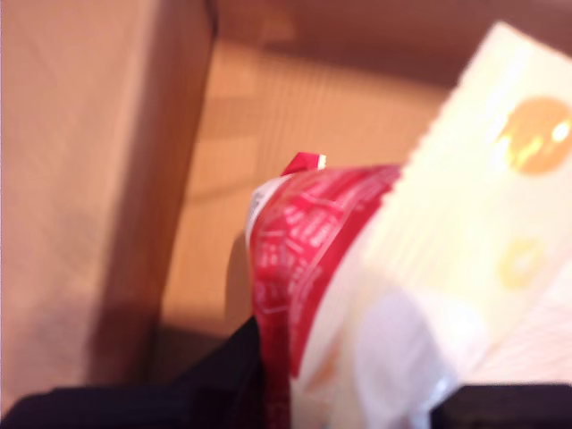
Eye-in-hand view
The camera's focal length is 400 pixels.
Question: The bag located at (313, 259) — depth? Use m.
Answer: I'd say 0.071 m.

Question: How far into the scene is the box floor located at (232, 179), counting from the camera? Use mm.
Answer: About 191 mm.

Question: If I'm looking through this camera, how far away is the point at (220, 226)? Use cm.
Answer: Estimated at 19.1 cm.

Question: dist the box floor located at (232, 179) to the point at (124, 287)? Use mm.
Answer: 70 mm or so.

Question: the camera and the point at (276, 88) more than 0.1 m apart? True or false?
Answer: true

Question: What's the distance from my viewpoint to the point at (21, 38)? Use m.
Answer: 0.129 m.

